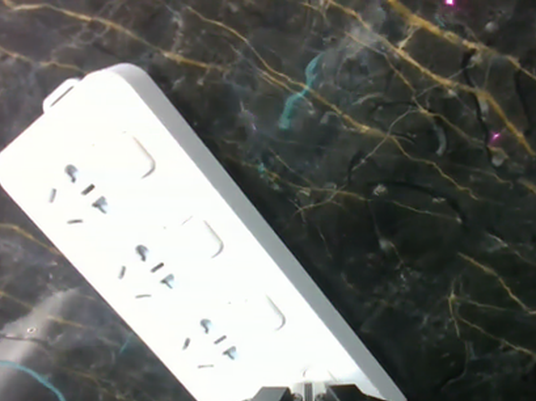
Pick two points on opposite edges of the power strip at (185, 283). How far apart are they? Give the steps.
True span ≈ 7.6 cm
Edge pixels: (131, 328), (263, 220)
Apparent span = √((263 − 131)² + (328 − 220)²) = 171 px
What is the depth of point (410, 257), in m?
0.27
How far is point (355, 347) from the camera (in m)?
0.27
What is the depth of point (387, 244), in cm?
26.6
